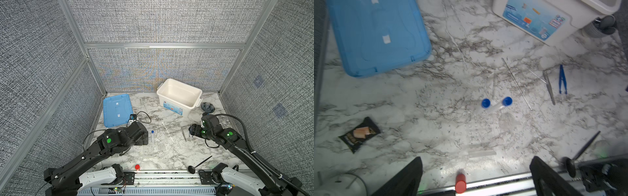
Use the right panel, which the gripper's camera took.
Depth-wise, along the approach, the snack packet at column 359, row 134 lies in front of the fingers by 154 mm.
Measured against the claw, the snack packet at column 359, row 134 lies left.
